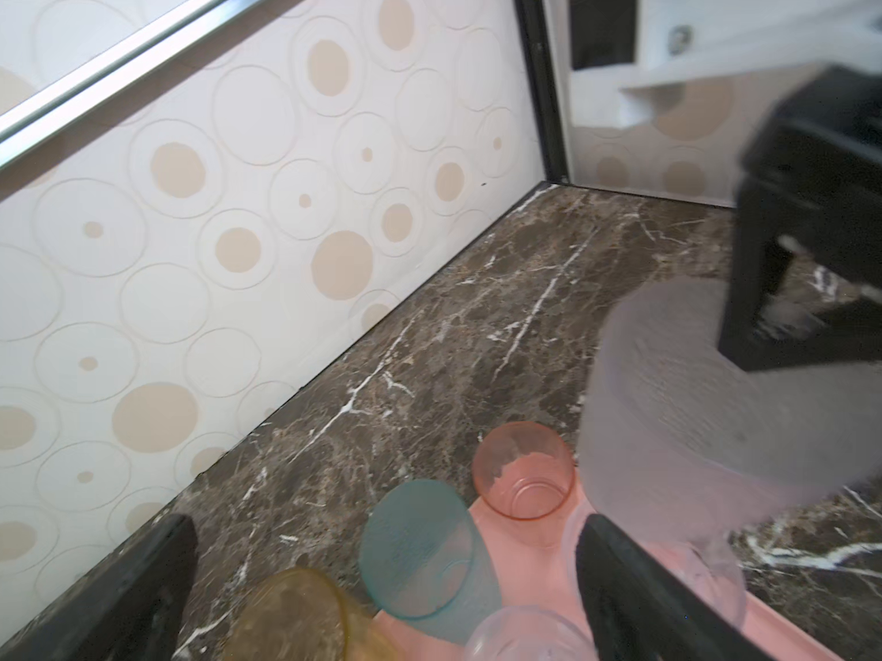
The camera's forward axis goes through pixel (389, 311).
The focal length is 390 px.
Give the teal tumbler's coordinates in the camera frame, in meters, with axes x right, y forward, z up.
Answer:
[0.025, 0.237, -0.146]
